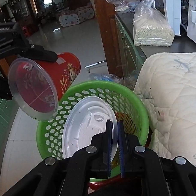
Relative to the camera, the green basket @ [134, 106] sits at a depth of 0.30 meters.
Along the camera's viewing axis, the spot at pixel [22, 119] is 1.35 meters out.
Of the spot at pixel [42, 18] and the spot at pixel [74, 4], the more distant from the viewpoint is the spot at pixel [42, 18].
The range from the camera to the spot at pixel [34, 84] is 0.18 meters.
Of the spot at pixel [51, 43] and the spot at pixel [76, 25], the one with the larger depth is the spot at pixel [76, 25].
